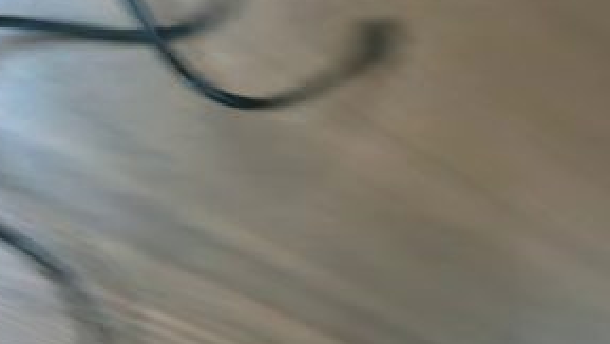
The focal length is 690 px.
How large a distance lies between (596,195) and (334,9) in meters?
0.125

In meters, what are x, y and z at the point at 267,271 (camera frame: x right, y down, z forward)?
(-0.012, 0.033, 0.237)

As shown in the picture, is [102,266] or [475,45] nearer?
[102,266]

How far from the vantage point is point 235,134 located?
237 mm

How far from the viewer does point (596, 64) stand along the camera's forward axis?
26.1 centimetres

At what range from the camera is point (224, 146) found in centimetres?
23.6

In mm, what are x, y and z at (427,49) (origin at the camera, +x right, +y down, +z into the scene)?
(45, -45, 249)

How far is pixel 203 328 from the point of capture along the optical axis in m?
0.232

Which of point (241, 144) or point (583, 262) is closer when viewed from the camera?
point (241, 144)

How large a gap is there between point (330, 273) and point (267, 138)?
5.1 centimetres

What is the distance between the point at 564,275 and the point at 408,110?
0.090 m

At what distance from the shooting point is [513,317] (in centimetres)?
25.1

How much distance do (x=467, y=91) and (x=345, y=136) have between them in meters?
0.050

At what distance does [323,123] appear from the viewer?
0.793 ft

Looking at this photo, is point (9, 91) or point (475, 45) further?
point (475, 45)

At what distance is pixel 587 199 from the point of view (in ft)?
0.848

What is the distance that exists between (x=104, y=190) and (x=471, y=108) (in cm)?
12.9

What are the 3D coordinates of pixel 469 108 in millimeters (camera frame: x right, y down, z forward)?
(62, -24, 251)

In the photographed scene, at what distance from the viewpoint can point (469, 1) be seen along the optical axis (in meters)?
0.253

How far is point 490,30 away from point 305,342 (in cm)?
13.4

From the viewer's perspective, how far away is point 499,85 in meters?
0.254
